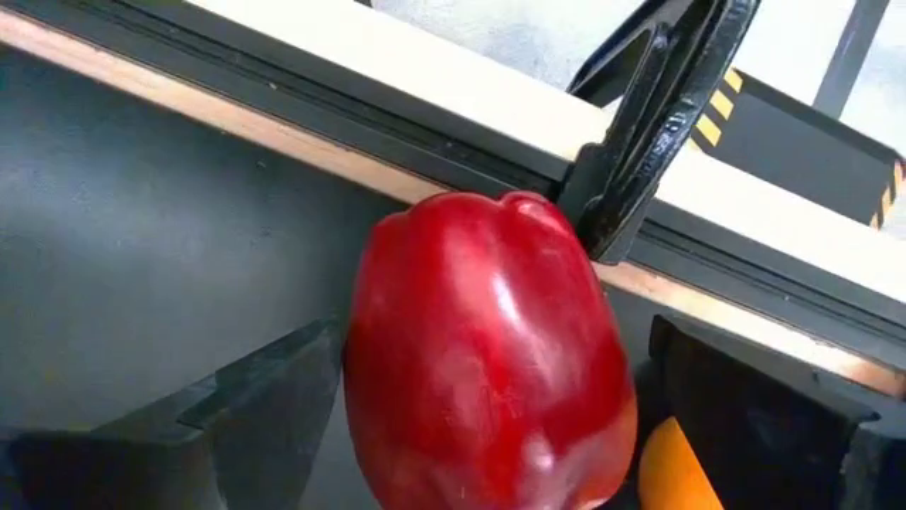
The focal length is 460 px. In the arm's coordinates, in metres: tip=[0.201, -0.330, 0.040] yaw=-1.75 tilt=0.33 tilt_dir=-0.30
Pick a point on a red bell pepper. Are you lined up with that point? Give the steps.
Red bell pepper: pixel (491, 395)
Spot straight below the gripper: (505, 333)
Error right in the image ≈ -0.006 m
Error up in the image ≈ -0.007 m
Image right, in the arm's axes = (cos(yaw), sin(yaw)) = (cos(-1.75), sin(-1.75)) = (-0.178, -0.984)
Image up, in the arm's axes = (-sin(yaw), cos(yaw)) = (0.984, -0.178)
Move = error right · image right + error up · image up = -0.006 · (-0.178, -0.984) + (-0.007) · (0.984, -0.178) = (-0.006, 0.007) m
Target = tip + move = (0.201, -0.330) + (-0.006, 0.007) = (0.195, -0.323) m
Length of the move = √((-0.006)² + 0.007²) = 0.009 m
Lined up (within 0.02 m)? 0.009 < 0.02, so yes
